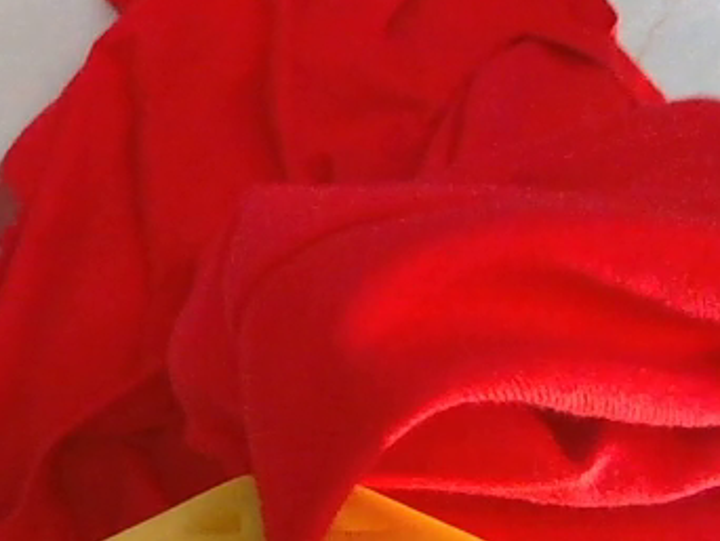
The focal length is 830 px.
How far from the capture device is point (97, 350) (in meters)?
0.284

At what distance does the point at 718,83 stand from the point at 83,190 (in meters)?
0.380

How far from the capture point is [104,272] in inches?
11.44

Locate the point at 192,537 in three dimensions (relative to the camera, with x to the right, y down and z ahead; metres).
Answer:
(-0.016, 0.025, 0.077)

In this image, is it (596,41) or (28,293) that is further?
(596,41)

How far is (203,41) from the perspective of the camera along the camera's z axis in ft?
1.021

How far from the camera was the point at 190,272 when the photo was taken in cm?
30.2

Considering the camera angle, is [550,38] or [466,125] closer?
[466,125]

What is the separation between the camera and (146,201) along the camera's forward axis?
29.9 centimetres

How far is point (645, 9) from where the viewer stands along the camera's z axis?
1.605 feet

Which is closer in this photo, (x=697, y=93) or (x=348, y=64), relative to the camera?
(x=348, y=64)

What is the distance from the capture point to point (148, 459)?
0.277 meters

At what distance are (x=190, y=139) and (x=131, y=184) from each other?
1.10 inches

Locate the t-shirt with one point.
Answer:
(321, 236)

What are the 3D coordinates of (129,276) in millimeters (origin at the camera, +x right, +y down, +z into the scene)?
(-84, 2, 296)

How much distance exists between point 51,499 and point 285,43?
0.190m

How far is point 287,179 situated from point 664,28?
288 millimetres

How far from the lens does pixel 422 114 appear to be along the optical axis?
367 millimetres
